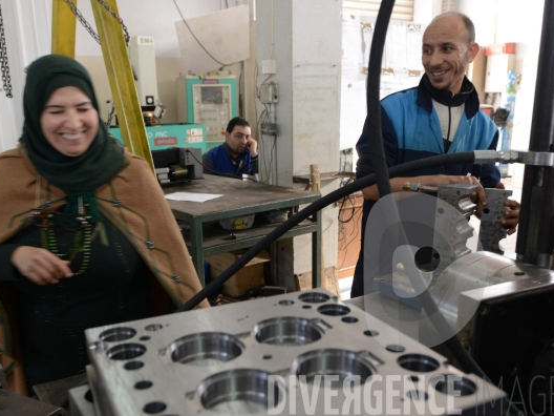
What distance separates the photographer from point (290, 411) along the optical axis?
336mm

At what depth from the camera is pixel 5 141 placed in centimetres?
274

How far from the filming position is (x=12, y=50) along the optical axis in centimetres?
266

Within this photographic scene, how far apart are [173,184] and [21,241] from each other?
1.44 m

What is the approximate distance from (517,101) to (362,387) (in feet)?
15.6

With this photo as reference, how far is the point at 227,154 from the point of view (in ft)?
10.6

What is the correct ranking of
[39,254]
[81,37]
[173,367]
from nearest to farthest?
[173,367] < [39,254] < [81,37]

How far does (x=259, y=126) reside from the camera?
9.08ft

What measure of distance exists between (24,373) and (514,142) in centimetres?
445

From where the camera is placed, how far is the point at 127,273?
3.79 ft

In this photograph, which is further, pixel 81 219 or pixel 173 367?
pixel 81 219

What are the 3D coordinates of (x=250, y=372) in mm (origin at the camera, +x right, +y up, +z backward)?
(-21, -126, -384)

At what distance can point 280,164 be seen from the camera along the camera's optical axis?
2.70 m

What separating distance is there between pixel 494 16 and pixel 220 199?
3.59 metres

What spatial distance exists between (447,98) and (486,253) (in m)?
0.82

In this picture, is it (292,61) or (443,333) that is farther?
(292,61)

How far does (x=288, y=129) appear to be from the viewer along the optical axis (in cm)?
261

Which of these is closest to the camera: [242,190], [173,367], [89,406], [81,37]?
[173,367]

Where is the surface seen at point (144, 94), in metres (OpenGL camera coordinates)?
(-0.81, 0.69, -3.04)

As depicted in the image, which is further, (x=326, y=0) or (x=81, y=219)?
(x=326, y=0)

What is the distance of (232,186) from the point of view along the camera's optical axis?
2557mm

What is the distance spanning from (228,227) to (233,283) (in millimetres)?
554

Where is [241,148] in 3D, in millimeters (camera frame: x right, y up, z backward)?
(-224, 377, -3176)
